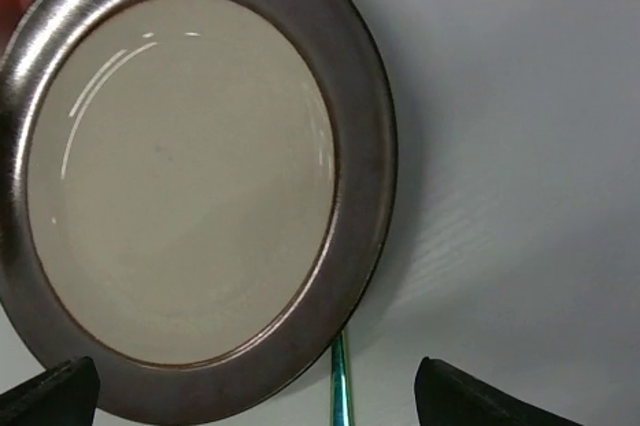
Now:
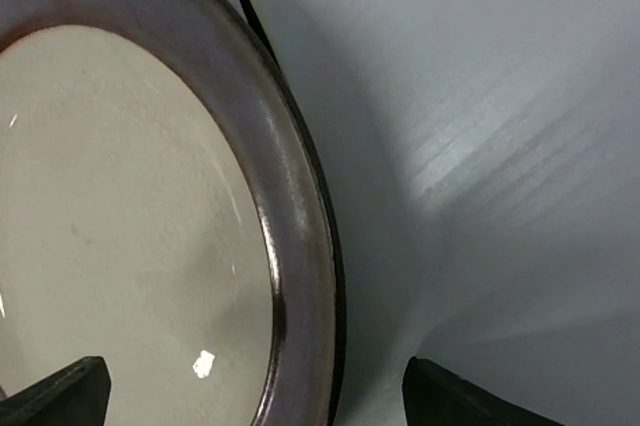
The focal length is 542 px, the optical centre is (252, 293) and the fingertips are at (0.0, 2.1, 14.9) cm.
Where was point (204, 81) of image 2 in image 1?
[316, 51]
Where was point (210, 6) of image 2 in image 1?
[338, 0]
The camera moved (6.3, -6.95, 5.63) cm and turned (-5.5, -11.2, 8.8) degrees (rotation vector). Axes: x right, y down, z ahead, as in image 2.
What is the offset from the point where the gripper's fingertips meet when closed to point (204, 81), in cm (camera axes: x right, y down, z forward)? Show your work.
In image 1: (316, 51)
Lens distortion: small
Corrected for the turn = (316, 51) rotated by (5.5, 11.2, -8.8) degrees = (387, -41)
Parallax in x = 387 − 204 = 183 px
Pixels from centre = 387 − 252 = 135 px
Depth = (focal length × move right − pixels from centre × move ahead) ÷ parallax = (542 × 6.3 − 135 × 5.63) ÷ 183 = (3414.6 − 760.05) ÷ 183 = 2654.55 ÷ 183 = 14.5 cm
Right of the camera = (x − centre x) × depth ÷ focal length = (204 − 252) × 14.5 ÷ 542 = -1.3 cm
Down from the camera = (y − centre y) × depth ÷ focal length = (81 − 293) × 14.5 ÷ 542 = -5.7 cm
From the fingertips = (right, down, depth) − fingertips = (-1.3, -5.7, 14.5) − (0.0, 2.1, 14.9) = (-1.3, -7.8, -0.4) cm
Between the fingers? no
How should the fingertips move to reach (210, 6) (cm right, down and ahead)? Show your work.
In image 1: (338, 0)
Lens distortion: small
Corrected for the turn = (338, 0) rotated by (5.5, 11.2, -8.8) degrees = (404, -106)
Parallax in x = 404 − 210 = 194 px
Pixels from centre = 404 − 252 = 152 px
Depth = (focal length × move right − pixels from centre × move ahead) ÷ parallax = (542 × 6.3 − 152 × 5.63) ÷ 194 = (3414.6 − 855.76) ÷ 194 = 2558.84 ÷ 194 = 13.2 cm
Right of the camera = (x − centre x) × depth ÷ focal length = (210 − 252) × 13.2 ÷ 542 = -1.0 cm
Down from the camera = (y − centre y) × depth ÷ focal length = (6 − 293) × 13.2 ÷ 542 = -7.0 cm
From the fingertips = (right, down, depth) − fingertips = (-1.0, -7.0, 13.2) − (0.0, 2.1, 14.9) = (-1.0, -9.1, -1.7) cm
Between the fingers? no
